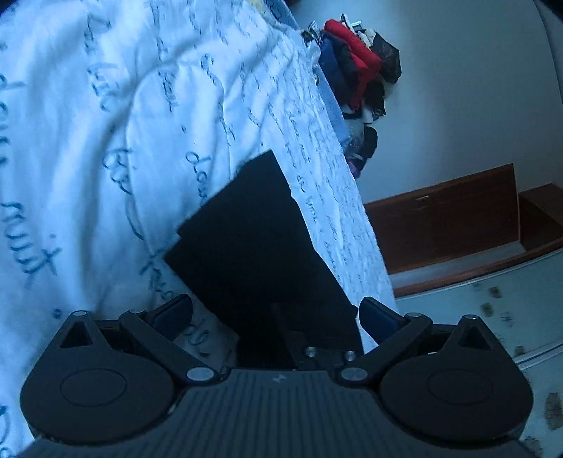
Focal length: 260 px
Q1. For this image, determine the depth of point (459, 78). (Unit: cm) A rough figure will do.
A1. 168 centimeters

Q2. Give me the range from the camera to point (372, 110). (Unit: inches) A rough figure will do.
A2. 74 inches

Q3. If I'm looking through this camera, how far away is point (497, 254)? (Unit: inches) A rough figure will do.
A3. 82 inches

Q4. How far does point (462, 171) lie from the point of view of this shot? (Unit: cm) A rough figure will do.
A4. 209 centimeters

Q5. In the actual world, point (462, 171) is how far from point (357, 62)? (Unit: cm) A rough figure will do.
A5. 155 centimeters

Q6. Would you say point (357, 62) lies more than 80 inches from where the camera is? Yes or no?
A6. no

